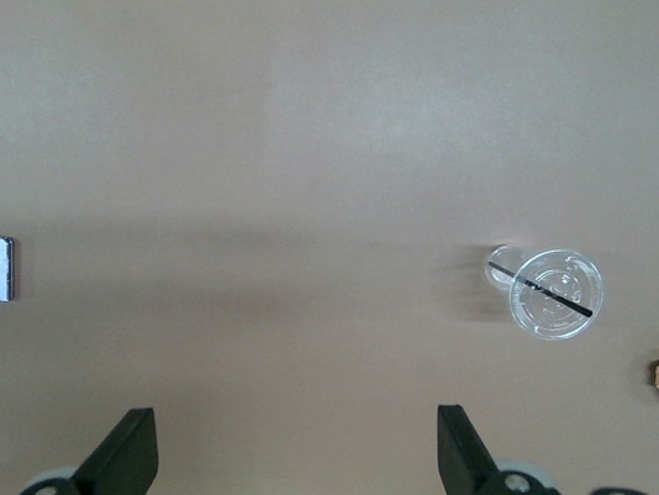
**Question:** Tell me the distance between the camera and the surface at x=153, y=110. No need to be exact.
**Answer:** 61 cm.

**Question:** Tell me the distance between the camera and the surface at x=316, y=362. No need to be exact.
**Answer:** 66 cm.

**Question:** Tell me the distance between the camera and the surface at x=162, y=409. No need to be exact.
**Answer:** 68 cm.

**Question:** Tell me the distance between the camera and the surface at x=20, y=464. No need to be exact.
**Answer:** 69 cm.

